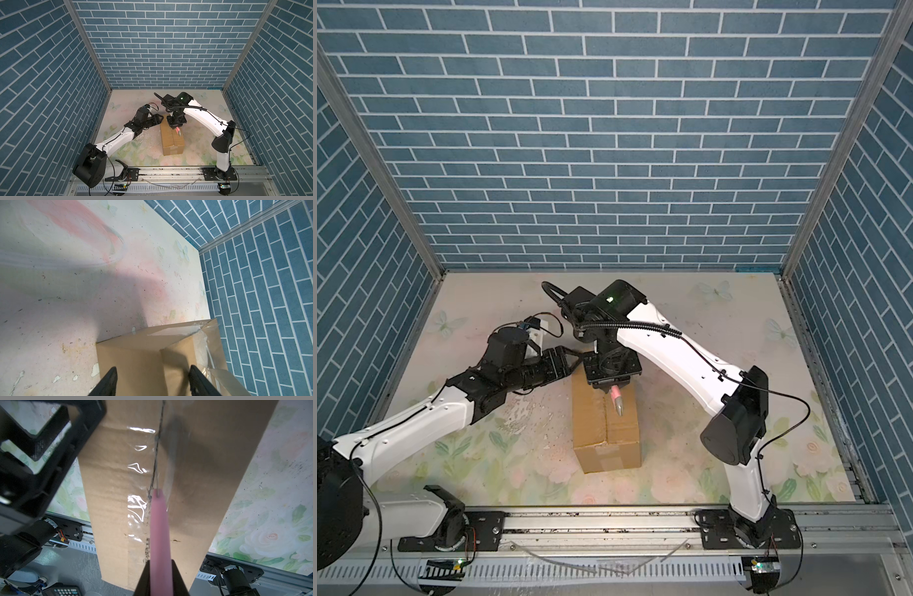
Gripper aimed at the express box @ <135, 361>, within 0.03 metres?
Yes.
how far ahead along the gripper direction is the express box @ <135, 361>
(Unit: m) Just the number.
0.011
